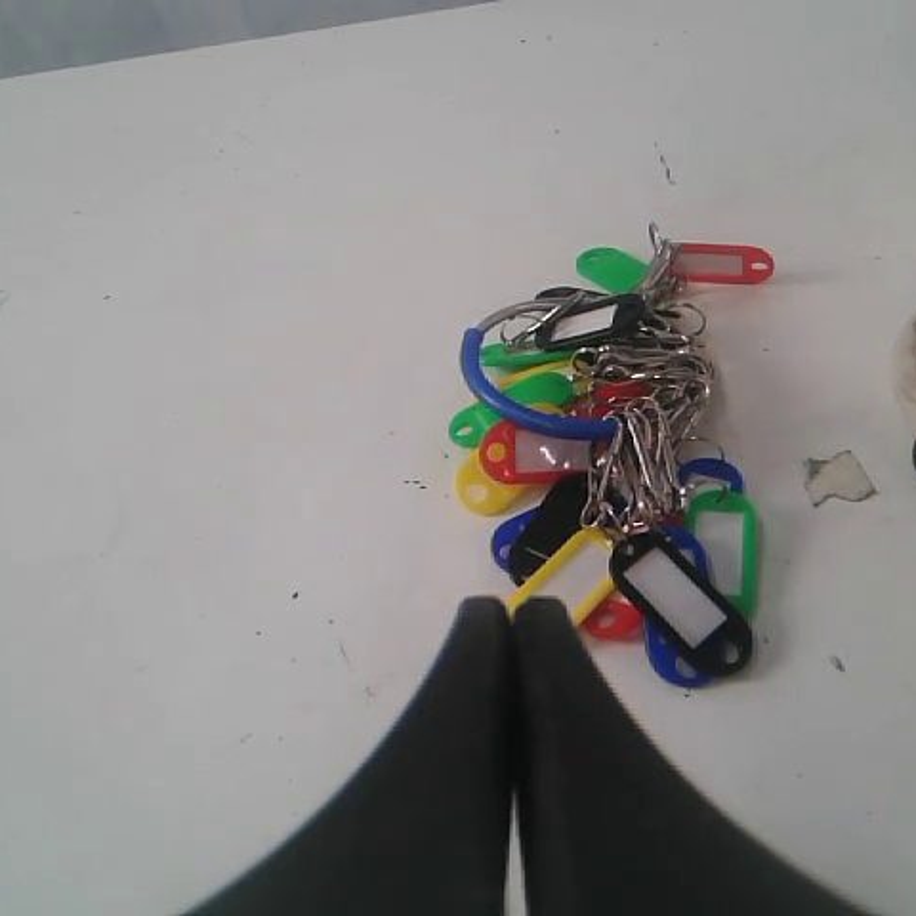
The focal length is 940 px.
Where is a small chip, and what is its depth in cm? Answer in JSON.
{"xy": [836, 476], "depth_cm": 30.9}
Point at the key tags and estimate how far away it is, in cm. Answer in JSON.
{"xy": [626, 468], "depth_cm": 30.0}
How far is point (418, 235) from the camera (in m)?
0.447
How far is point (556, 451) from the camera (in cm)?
30.8
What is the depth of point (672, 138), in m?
0.481
